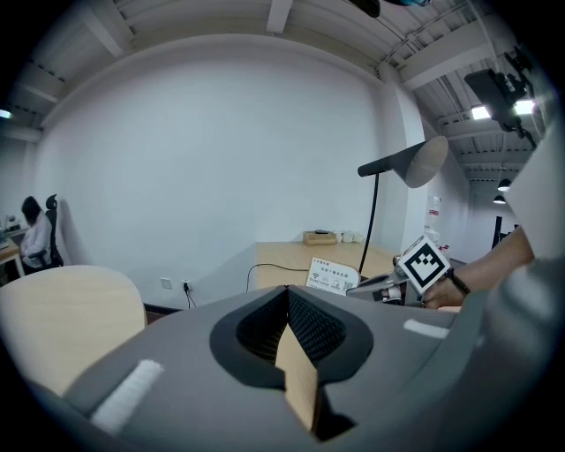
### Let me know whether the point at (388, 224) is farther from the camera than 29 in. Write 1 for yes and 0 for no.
1

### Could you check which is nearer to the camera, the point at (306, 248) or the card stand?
card stand

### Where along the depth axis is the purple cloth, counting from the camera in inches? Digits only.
Not visible

